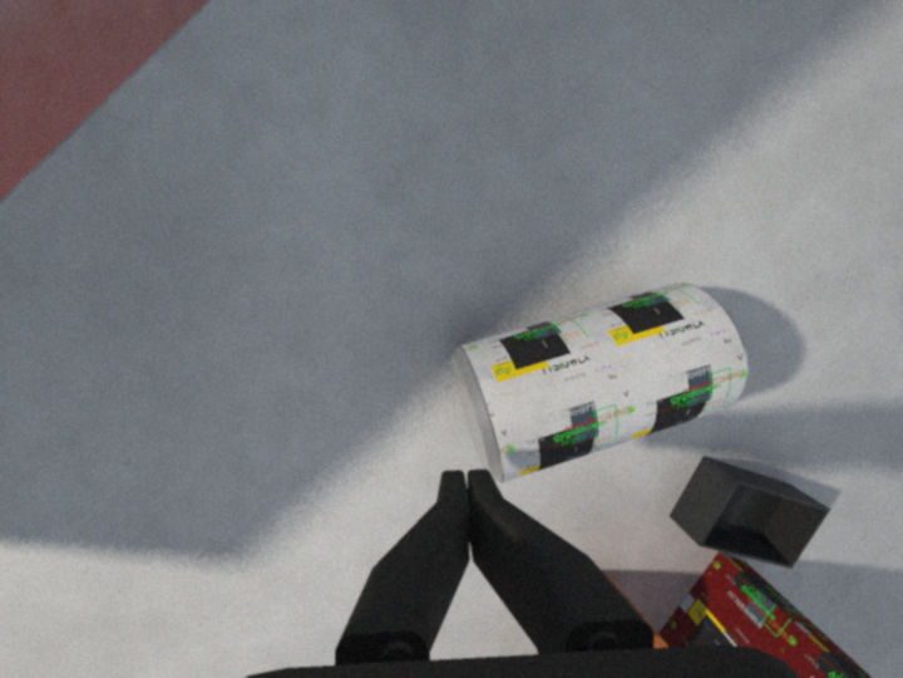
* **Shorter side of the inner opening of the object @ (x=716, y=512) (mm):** 44
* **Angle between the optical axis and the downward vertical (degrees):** 19
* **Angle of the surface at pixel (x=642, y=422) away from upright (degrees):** 70
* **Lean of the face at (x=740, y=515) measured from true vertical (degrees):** 90
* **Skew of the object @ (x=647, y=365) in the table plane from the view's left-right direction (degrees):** 14
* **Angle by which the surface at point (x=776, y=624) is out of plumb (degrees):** 0
